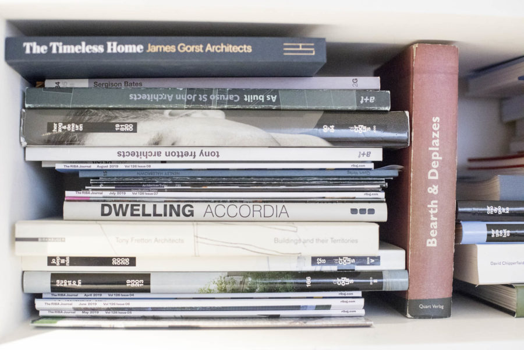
- depth of the architecture book at (x=212, y=127): 496 mm
- the white book spine at (x=216, y=263) major axis length: 333 mm
- d(the red-brown book cover at (x=424, y=174), the architecture book at (x=212, y=127)): 193 mm
- the architecture book at (x=212, y=127) tip-to-tip length: 341 mm
- the red-brown book cover at (x=424, y=174) span across: 48 mm
